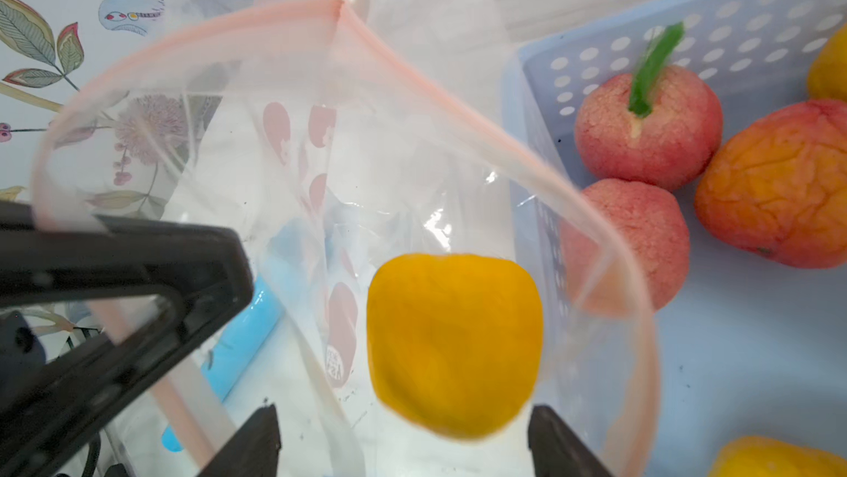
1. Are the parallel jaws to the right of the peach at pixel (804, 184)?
no
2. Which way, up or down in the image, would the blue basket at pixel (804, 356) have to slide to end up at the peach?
up
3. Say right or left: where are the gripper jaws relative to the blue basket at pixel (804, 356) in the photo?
left
